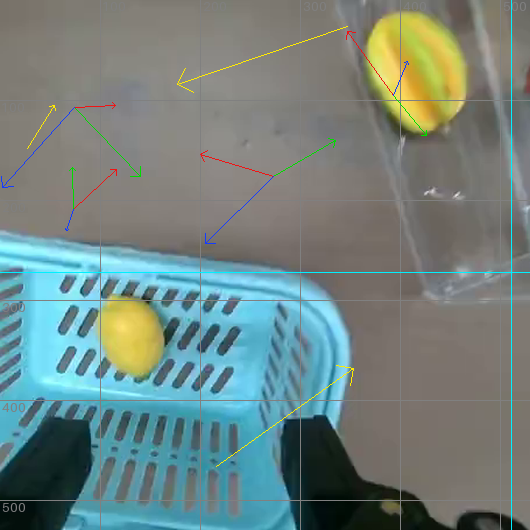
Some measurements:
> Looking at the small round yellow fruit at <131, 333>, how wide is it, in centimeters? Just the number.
7.6
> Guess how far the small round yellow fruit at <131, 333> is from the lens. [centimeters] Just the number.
45.6
